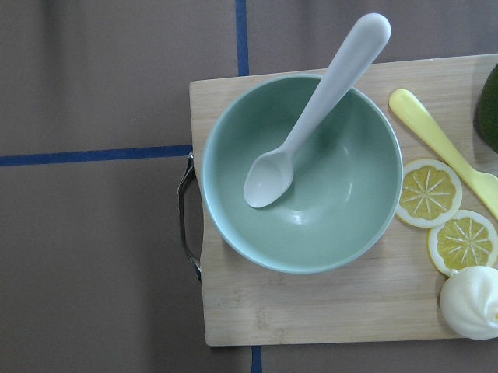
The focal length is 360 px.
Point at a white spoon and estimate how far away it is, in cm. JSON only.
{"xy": [318, 101], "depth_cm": 24.1}
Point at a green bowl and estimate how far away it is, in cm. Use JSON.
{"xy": [342, 194], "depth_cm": 28.5}
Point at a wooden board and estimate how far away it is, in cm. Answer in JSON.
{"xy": [311, 311], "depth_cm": 31.9}
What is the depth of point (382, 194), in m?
0.250
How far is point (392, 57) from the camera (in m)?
0.324
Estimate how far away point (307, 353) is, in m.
0.331
